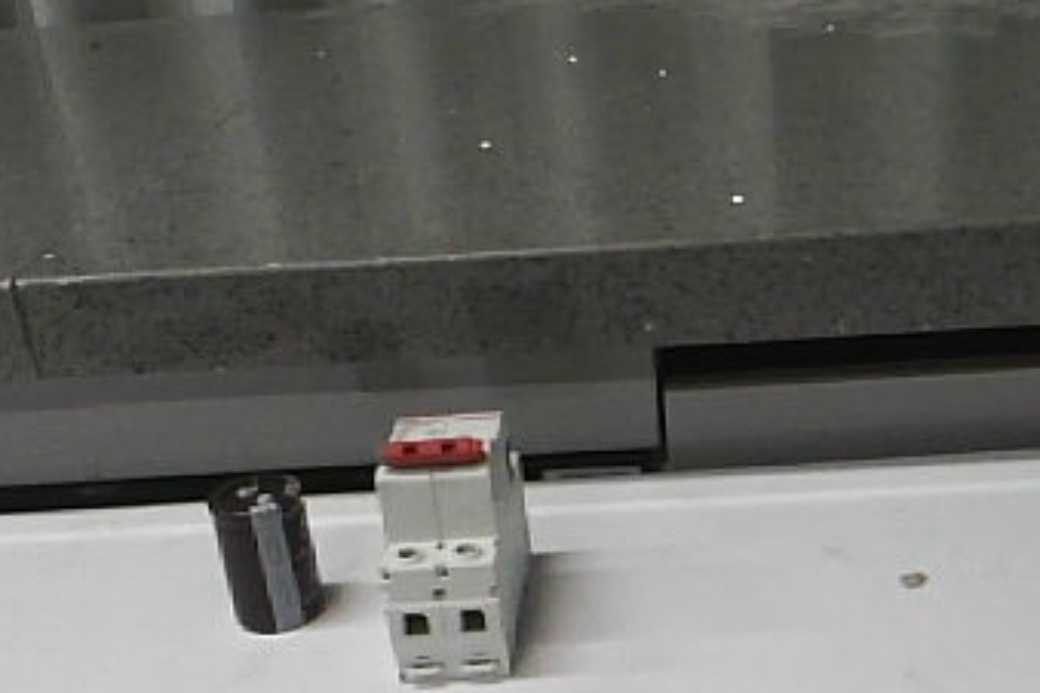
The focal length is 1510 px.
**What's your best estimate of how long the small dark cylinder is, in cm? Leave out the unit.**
5.3

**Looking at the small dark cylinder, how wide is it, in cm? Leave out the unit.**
2.9

